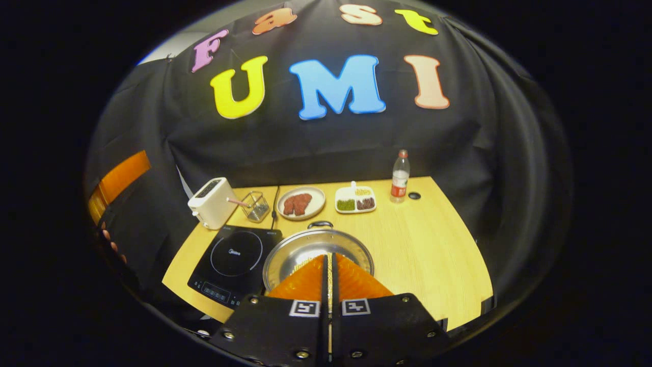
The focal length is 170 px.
- point x=413, y=77 or point x=413, y=148 nearer camera: point x=413, y=77
- point x=233, y=115 depth (from camera): 592 millimetres
- 3D dist point x=253, y=145 to point x=413, y=148: 738 millimetres
- point-to-point distance point x=328, y=163–point x=453, y=183: 644 millimetres
- point x=328, y=163 z-depth: 734 millimetres
- distance from camera to point x=453, y=183: 648 millimetres
